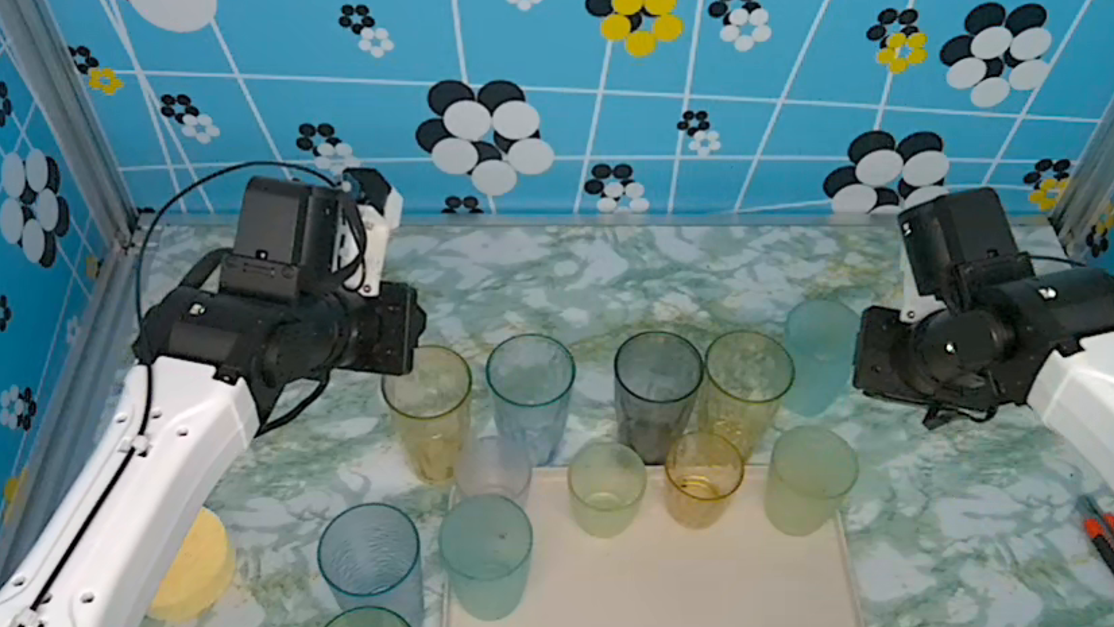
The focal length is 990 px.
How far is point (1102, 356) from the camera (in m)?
0.54
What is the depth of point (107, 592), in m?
0.45
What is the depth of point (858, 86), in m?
1.12
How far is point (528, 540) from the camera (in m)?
0.84
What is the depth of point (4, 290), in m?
1.02
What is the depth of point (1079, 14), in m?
1.04
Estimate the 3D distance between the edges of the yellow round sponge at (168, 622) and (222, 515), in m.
0.10
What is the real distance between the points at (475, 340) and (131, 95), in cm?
48.1
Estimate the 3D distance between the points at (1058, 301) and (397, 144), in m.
0.80
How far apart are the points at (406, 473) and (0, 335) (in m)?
0.44
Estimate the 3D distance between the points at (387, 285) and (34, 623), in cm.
34.3
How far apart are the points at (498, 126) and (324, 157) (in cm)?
21.8
